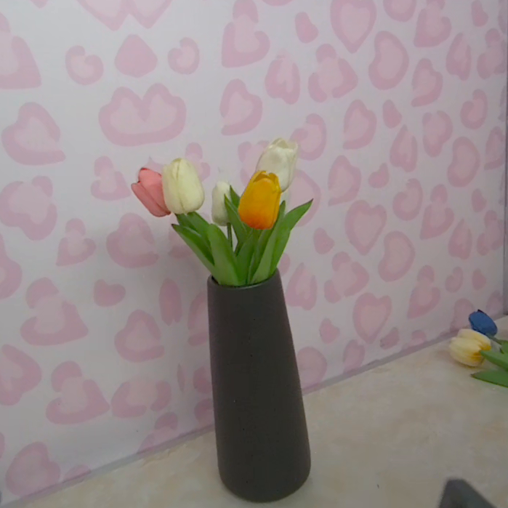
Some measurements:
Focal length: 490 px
**Question:** Which direction should the pink flower at (150,181) be nudged, left or right, to bring it sideways toward the black vase in the picture?
**Answer:** right

**Question:** If this photo were mirrored by mistake, on which side of the black vase would the pink flower at (150,181) appear, right or left?
**Answer:** right

